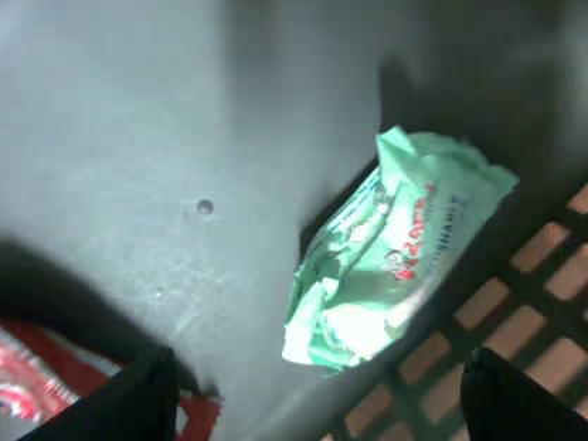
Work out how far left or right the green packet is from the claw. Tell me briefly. It comes to 2.7 centimeters to the right.
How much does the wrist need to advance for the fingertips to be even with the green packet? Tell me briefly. Close to 8.4 centimeters.
